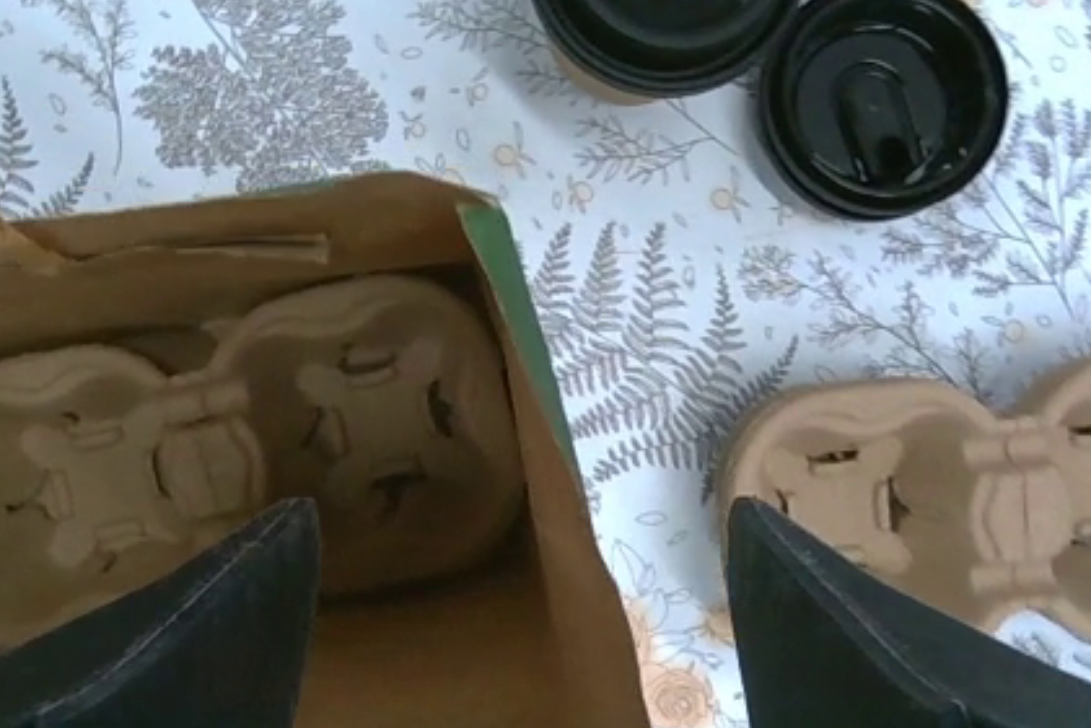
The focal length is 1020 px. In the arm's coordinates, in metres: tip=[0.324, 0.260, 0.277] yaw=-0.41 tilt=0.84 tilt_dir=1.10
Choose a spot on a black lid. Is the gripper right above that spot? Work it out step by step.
Black lid: at (882, 81)
Going straight down, the gripper lands at: (485, 416)
Gap right in the picture ~ 0.151 m
Gap up in the picture ~ 0.130 m
Picture right, in the arm's axes = (cos(yaw), sin(yaw)) = (cos(-0.41), sin(-0.41)) = (0.917, -0.399)
Picture up, in the arm's axes = (-sin(yaw), cos(yaw)) = (0.399, 0.917)
Move = gap right * picture right + gap up * picture up = 0.151 * (0.917, -0.399) + 0.130 * (0.399, 0.917) = (0.190, 0.059) m
Goal = tip + move = (0.324, 0.260) + (0.190, 0.059) = (0.514, 0.319) m
Length of the move = sqrt(0.190**2 + 0.059**2) = 0.199 m
Lined up (within 0.02 m)? 0.199 >= 0.02, so no
